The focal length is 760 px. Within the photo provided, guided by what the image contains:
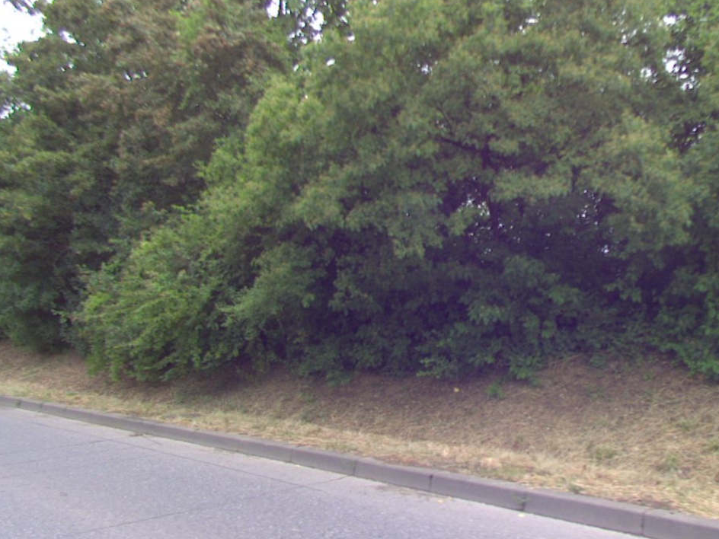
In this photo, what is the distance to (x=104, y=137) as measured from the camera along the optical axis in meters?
17.6

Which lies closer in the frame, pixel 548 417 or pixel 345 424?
pixel 548 417

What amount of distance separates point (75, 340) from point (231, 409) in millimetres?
8034

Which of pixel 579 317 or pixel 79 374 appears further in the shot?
pixel 79 374

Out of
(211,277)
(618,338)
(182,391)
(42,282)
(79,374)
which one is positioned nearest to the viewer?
(618,338)

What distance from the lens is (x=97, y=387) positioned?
15846 mm

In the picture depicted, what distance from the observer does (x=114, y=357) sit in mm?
14380

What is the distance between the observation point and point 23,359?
68.5 ft

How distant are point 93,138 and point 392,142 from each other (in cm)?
1139

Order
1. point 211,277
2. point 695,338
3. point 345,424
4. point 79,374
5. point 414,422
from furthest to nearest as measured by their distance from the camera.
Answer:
1. point 79,374
2. point 211,277
3. point 345,424
4. point 414,422
5. point 695,338

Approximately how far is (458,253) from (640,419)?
362cm

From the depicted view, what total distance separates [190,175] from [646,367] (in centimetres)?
958

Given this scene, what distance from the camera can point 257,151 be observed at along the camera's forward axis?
33.7 feet

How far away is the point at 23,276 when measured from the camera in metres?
18.8

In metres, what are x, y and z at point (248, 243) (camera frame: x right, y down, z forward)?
(-1.58, -0.35, 11.62)

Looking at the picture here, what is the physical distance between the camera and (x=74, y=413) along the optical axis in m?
12.0

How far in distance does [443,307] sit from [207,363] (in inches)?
202

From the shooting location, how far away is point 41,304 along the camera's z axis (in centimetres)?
1827

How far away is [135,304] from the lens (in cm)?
1312

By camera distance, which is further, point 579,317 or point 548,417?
point 579,317

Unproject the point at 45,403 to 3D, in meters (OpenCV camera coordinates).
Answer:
(-5.01, 2.13, 13.24)

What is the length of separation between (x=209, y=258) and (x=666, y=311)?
335 inches

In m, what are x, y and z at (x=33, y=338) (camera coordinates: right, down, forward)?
(-7.90, 1.68, 20.21)
